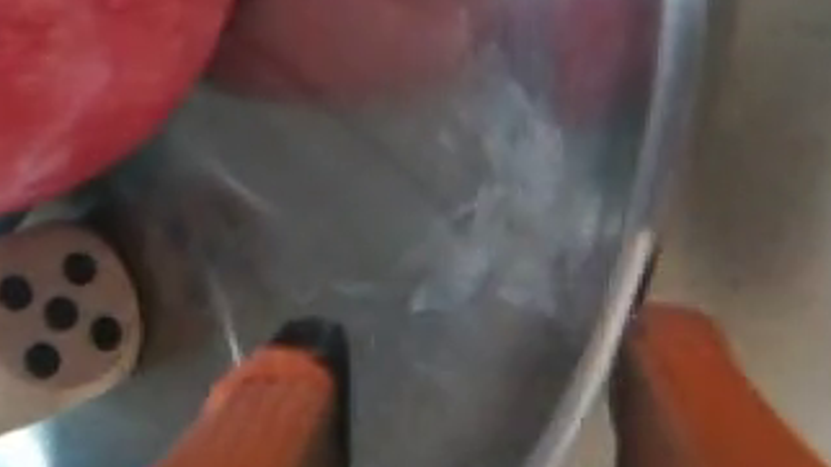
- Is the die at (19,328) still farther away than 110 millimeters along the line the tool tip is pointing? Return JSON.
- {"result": false}
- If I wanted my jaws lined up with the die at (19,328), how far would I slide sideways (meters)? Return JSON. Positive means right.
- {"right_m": -0.070}
